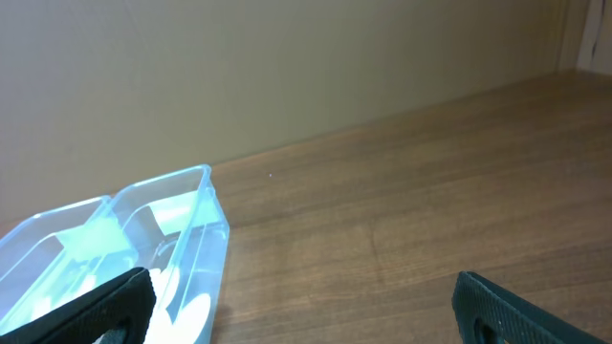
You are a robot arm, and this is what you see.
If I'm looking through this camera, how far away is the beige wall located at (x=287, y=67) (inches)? 22.4 inches
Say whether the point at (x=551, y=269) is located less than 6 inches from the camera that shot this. no
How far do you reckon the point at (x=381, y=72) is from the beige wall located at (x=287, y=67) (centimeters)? 17.7 centimeters
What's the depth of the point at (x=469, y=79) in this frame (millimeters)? 603 millimeters
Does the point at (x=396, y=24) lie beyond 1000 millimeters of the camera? no
